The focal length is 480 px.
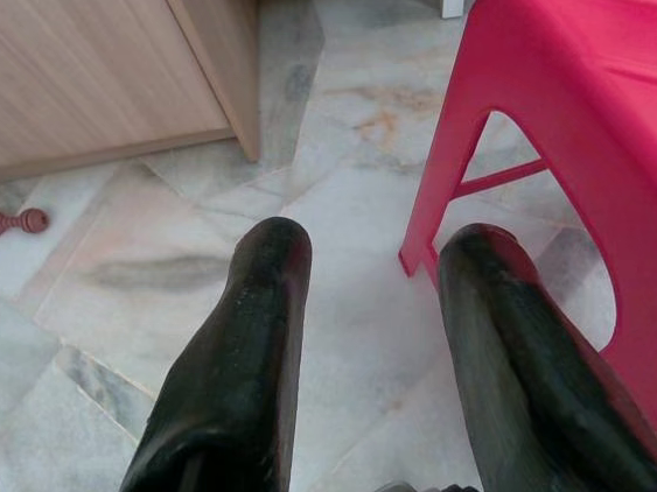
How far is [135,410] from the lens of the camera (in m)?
0.638

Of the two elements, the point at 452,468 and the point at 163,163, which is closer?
the point at 452,468

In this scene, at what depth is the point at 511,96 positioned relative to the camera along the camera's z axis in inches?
10.38

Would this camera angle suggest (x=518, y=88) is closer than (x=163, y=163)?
Yes

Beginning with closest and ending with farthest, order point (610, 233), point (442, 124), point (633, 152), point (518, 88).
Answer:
point (633, 152)
point (610, 233)
point (518, 88)
point (442, 124)

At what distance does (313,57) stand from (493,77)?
0.658 meters

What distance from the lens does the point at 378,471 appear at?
0.563m

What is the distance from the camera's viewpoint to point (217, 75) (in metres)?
0.615

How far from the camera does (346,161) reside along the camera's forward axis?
76.1 cm

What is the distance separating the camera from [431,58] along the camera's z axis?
0.831 m

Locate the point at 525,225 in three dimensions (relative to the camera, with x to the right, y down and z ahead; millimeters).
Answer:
(280, -29, 662)

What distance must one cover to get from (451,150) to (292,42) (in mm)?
626

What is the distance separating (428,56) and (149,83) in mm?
486

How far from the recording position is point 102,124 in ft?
2.214

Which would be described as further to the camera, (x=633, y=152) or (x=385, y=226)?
(x=385, y=226)

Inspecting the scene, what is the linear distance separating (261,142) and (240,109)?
10.3 cm

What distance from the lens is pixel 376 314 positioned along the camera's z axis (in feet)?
2.109

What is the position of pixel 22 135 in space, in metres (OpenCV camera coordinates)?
(-0.440, -0.159, 0.686)

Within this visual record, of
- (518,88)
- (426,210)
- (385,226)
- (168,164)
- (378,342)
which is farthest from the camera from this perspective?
(168,164)

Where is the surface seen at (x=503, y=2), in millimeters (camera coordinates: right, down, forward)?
(94, -131, 247)

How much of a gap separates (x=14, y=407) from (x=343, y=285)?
0.484 m

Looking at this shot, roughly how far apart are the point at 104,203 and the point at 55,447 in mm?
374

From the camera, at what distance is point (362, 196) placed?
727 millimetres
